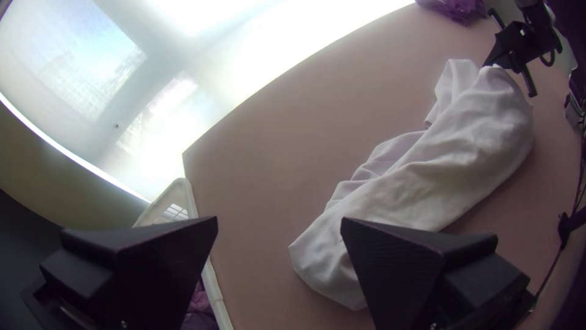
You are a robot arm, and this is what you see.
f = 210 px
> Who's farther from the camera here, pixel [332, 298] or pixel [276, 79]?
pixel [276, 79]
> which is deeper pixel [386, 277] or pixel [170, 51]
pixel [170, 51]
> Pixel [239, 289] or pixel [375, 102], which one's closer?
pixel [239, 289]
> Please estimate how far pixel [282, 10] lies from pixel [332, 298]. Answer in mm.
735
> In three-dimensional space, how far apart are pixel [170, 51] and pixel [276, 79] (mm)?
334
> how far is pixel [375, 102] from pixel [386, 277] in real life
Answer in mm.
376
